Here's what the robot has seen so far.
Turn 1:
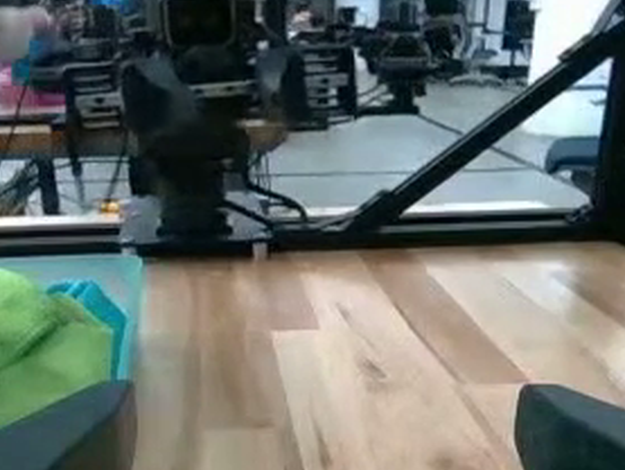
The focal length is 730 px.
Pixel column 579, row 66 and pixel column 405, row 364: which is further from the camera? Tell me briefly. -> Pixel column 579, row 66, by depth.
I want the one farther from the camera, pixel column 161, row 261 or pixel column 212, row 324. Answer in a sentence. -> Pixel column 161, row 261 is farther.
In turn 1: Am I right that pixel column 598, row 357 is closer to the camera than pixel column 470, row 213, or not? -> yes
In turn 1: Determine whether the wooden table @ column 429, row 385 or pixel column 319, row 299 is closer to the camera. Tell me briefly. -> The wooden table @ column 429, row 385, it seems.
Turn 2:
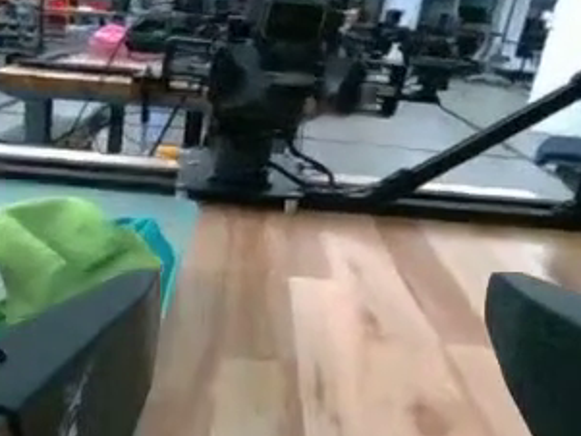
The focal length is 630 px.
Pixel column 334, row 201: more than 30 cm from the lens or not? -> yes
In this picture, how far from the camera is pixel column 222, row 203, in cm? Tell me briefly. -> Looks like 63.6 cm.
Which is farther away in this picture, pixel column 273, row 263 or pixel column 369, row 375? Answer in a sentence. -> That would be pixel column 273, row 263.
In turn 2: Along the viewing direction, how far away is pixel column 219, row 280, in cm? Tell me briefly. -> 48.4 cm.
